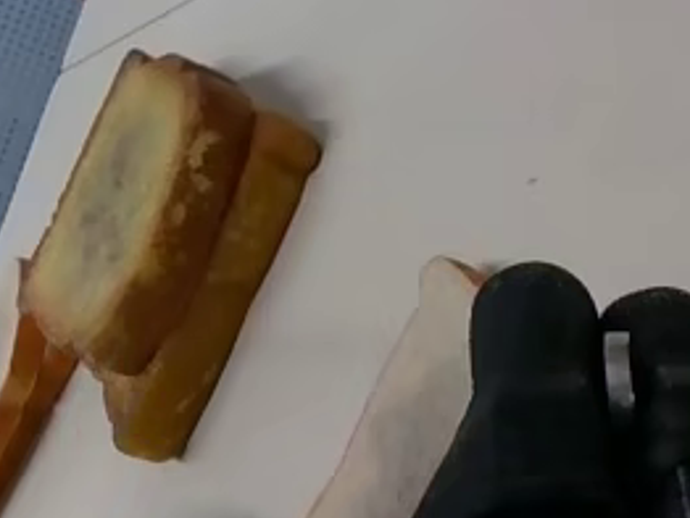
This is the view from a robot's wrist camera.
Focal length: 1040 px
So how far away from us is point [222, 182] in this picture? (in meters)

around 0.311 m

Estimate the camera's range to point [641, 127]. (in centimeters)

around 19.9 cm

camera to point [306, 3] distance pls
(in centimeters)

around 37.1 cm

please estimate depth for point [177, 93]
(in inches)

around 13.1 in

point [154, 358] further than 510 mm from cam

no

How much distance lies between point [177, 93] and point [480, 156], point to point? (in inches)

around 4.9 in

